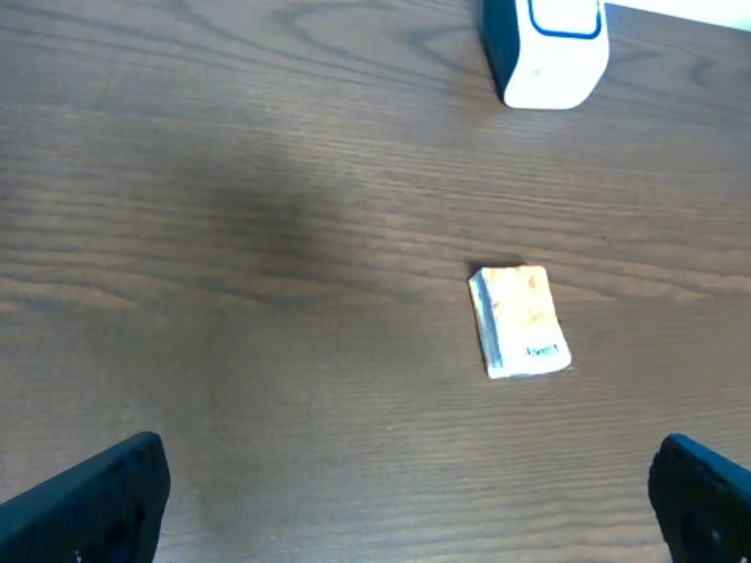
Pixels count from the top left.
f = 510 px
Input: Which side of the fingers is the white barcode scanner at pixel 542,33 on, and how far over? Measure in mm. Return JSON. Count right as positive.
Output: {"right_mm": 106}
Input: If the hand keeps moving straight where it points, how far until the fingertips are level with the white barcode scanner at pixel 542,33? Measure in mm. Return JSON.
Output: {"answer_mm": 380}
